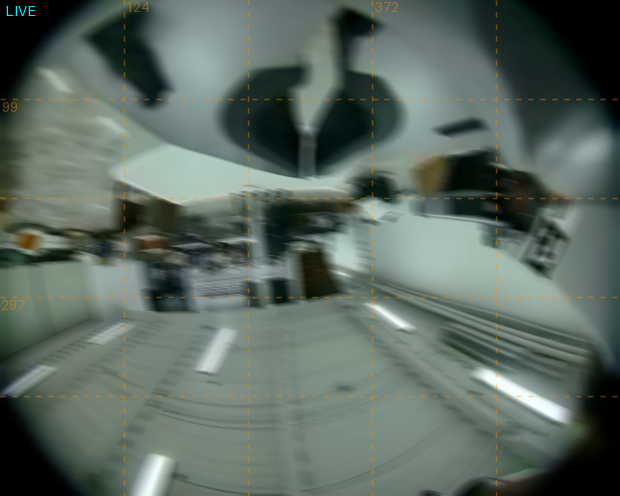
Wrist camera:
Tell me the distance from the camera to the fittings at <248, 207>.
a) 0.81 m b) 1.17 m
b
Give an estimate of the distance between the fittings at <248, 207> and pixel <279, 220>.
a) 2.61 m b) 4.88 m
a
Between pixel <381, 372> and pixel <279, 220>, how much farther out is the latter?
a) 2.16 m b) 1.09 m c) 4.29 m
a
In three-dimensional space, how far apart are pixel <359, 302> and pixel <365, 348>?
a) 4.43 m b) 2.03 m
b
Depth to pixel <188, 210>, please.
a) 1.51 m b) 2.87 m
b
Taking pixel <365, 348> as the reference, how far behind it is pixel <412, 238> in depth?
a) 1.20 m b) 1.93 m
a
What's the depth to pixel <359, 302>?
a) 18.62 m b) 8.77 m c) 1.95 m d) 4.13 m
d
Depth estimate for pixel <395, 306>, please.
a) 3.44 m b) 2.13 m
a
